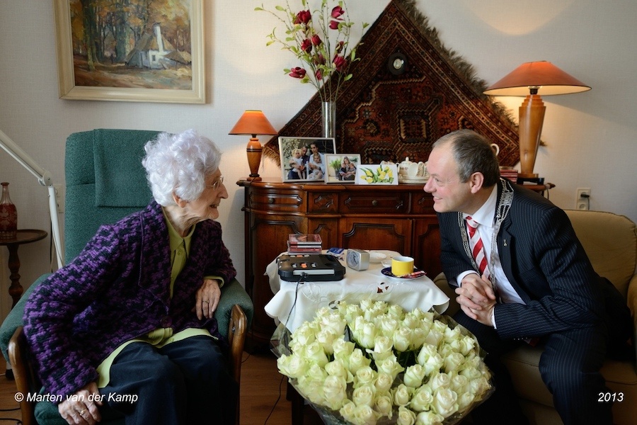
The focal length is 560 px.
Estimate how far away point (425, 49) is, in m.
2.723
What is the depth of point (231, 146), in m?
2.664
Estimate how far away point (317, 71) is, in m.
2.566
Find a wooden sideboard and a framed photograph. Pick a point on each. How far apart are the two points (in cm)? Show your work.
Wooden sideboard: at (335, 228), depth ≈ 238.6 cm
Framed photograph: at (304, 157), depth ≈ 243.5 cm
Difference across the image ≈ 33.1 cm
Depth difference = 243.5 − 238.6 = 4.9 cm
Straight-line distance = √(difference across the image² + depth difference²) = √(33.1² + 4.9²) = 33.5 cm
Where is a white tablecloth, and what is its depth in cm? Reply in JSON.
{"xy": [349, 291], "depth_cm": 169.9}
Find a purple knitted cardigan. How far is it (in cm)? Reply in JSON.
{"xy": [117, 295], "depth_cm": 160.9}
